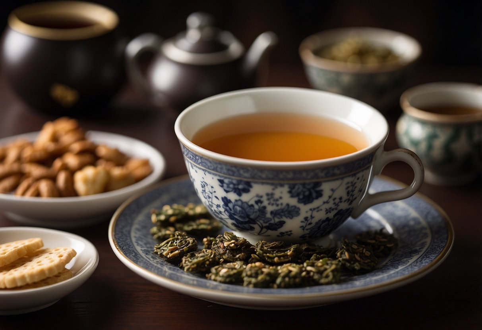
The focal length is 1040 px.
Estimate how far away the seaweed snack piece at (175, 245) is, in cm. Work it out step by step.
Opposite edges: (163, 259), (193, 237)
True span ≈ 2.2 cm
Span in the image = √((193 − 163)² + (259 − 237)²) = 37 px
Distance = focal length × true span ÷ span in the image = 1040 × 2.2 ÷ 37 = 61.8 cm
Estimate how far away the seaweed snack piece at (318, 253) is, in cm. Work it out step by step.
Opposite edges: (302, 252), (336, 250)
True span ≈ 1.9 cm
Span in the image = √((336 − 302)² + (252 − 250)²) = 34 px
Distance = focal length × true span ÷ span in the image = 1040 × 1.9 ÷ 34 = 58.1 cm
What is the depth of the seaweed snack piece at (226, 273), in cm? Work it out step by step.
Opposite edges: (206, 275), (242, 274)
True span ≈ 2.0 cm
Span in the image = √((242 − 206)² + (275 − 274)²) = 36 px
Distance = focal length × true span ÷ span in the image = 1040 × 2.0 ÷ 36 = 57.8 cm
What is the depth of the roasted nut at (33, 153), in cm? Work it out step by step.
Opposite edges: (20, 155), (50, 154)
True span ≈ 2.0 cm
Span in the image = √((50 − 20)² + (155 − 154)²) = 30 px
Distance = focal length × true span ÷ span in the image = 1040 × 2.0 ÷ 30 = 69.3 cm
